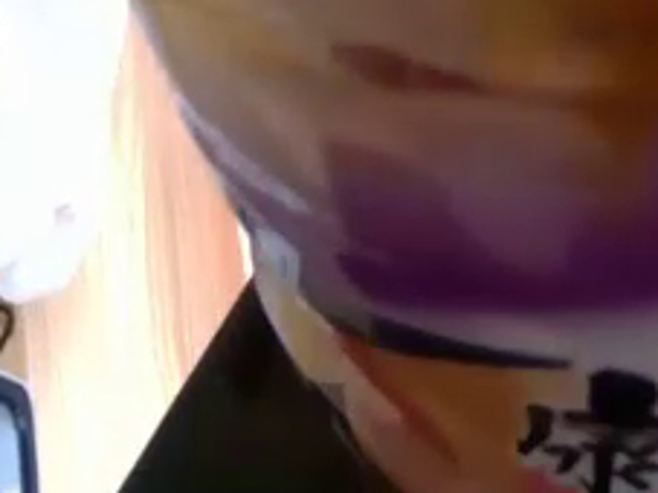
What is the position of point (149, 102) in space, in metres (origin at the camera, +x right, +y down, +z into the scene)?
(-0.134, -0.111, 0.782)

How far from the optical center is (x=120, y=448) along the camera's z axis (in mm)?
737

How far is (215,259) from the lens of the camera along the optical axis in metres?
0.773

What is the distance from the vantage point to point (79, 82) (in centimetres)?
64.0

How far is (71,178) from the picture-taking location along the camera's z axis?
62.1 cm

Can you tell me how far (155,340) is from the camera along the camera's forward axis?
0.761m

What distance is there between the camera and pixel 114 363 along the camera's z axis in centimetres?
75.7

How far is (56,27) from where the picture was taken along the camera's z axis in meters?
0.628

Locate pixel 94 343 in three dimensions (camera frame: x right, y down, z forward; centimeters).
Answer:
(-16.3, 6.8, 76.0)

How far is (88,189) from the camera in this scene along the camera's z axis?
2.047 feet

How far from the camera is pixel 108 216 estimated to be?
78.0 cm

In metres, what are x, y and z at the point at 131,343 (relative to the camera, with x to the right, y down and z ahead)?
(-0.138, 0.068, 0.760)
